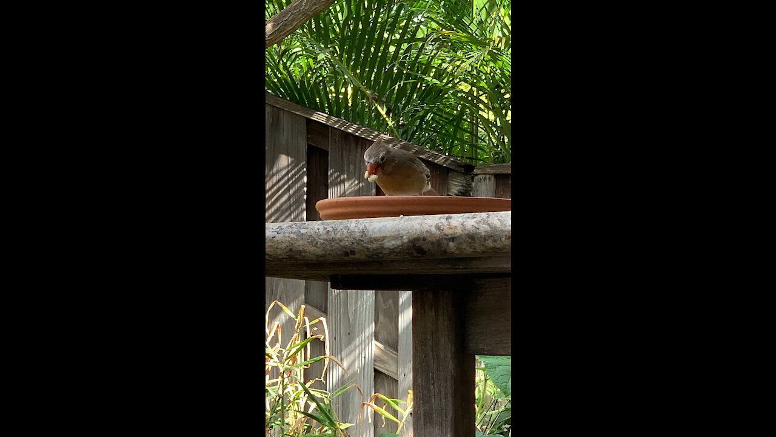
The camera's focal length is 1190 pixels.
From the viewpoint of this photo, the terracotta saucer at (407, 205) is 145.2 cm away.
